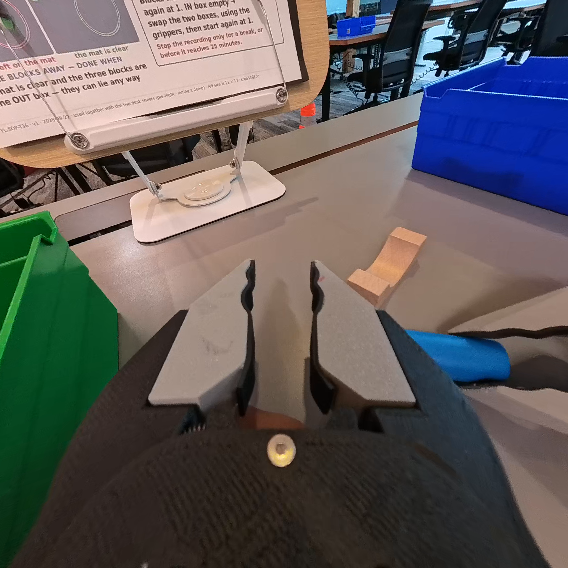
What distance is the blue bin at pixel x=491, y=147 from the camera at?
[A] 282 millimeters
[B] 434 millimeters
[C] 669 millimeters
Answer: A
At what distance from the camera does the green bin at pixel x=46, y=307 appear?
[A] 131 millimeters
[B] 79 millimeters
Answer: A
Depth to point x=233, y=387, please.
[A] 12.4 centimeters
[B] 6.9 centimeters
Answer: B
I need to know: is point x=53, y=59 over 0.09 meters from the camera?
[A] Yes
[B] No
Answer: A
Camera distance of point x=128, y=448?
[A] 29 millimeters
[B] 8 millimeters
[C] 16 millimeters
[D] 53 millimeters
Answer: D
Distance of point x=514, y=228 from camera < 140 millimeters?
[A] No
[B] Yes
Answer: A
